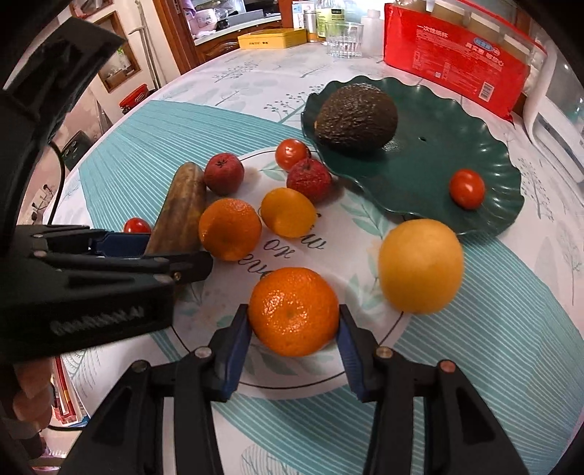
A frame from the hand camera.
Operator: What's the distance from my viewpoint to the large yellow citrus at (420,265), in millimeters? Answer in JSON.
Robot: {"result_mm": 92}
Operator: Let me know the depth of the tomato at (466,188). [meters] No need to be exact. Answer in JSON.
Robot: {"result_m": 0.13}
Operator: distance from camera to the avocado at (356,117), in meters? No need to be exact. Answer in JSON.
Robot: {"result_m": 0.14}
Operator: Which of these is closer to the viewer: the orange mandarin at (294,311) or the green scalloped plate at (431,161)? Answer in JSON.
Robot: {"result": "orange mandarin"}
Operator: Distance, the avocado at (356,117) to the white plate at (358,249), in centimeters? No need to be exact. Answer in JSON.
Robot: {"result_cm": 10}
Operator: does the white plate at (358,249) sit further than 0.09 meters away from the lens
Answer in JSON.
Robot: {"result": true}
